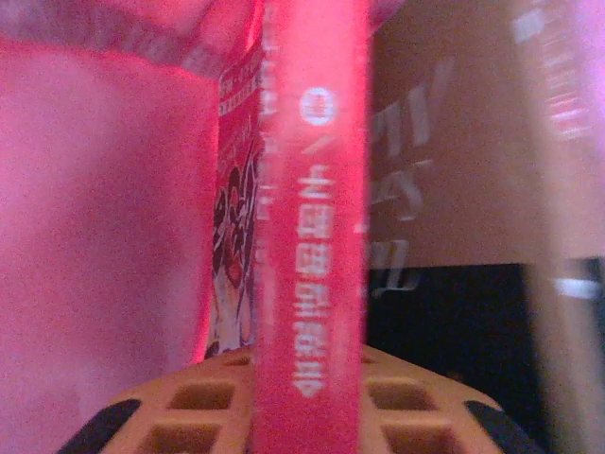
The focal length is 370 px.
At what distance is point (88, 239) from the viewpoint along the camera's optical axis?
0.528 ft

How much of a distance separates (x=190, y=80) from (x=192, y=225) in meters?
0.07

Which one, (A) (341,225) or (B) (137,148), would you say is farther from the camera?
(B) (137,148)

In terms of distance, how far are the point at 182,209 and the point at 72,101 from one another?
2.60 inches

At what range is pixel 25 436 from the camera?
0.14 meters

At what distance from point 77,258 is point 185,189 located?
0.06 meters

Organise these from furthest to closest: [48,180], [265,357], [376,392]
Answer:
[48,180], [376,392], [265,357]

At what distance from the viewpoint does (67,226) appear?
0.519 ft

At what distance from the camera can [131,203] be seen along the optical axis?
170mm

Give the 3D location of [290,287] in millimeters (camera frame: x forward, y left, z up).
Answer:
(52, 1, -9)

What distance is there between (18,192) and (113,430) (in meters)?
0.14

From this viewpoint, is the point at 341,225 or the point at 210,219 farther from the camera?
the point at 210,219

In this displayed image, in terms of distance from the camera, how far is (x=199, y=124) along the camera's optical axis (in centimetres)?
18.3

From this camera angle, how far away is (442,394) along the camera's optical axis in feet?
0.22

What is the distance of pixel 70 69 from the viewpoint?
0.533 feet

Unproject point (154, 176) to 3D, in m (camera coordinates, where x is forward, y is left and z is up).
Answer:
(0.174, 0.068, 0.023)

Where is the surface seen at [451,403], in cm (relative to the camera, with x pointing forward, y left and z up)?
(6.4, -2.6, -3.1)

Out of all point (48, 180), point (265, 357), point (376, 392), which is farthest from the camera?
point (48, 180)

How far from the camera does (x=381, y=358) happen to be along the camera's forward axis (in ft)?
0.27

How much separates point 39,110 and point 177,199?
67 millimetres

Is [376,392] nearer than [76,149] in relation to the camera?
Yes

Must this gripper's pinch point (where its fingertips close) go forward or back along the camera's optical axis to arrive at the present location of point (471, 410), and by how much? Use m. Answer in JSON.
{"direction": "back", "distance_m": 0.032}

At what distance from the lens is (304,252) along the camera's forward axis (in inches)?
2.05

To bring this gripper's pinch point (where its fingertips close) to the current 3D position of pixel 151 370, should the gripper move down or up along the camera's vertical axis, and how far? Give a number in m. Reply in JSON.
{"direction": "down", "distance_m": 0.032}

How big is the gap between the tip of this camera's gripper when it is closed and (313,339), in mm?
46

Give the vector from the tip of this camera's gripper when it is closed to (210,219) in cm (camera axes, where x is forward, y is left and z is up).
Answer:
(8.9, 4.5, 3.6)

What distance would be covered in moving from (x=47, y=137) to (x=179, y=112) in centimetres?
5.7
